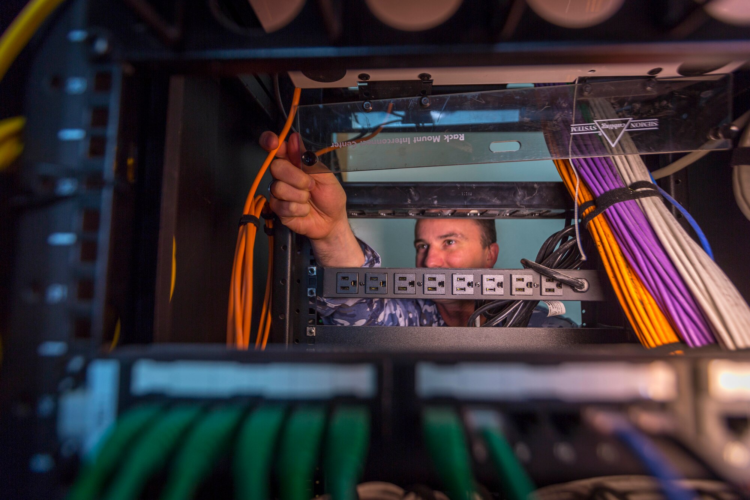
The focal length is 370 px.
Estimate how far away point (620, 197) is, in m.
0.63
